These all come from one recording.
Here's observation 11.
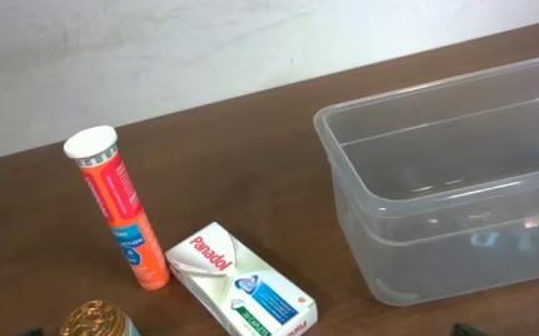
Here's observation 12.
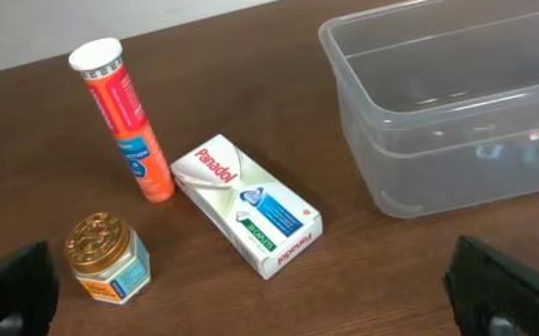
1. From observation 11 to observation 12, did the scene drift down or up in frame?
up
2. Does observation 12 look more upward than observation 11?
no
